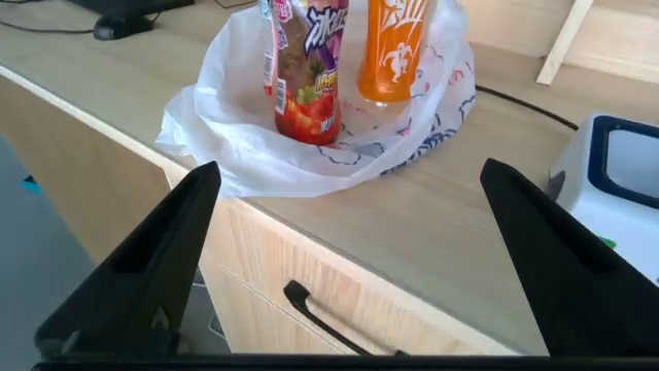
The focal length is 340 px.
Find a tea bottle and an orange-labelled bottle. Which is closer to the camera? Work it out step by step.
Tea bottle: at (308, 71), depth ≈ 27.8 cm
Orange-labelled bottle: at (396, 52), depth ≈ 35.0 cm
Compare the depths: 27.8 < 35.0
Closer: tea bottle
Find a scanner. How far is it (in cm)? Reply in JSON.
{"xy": [618, 164], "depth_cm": 23.8}
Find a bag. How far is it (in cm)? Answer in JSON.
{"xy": [247, 134], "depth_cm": 26.4}
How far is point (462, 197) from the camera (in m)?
0.300
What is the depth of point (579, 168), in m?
0.242
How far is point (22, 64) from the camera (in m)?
0.451
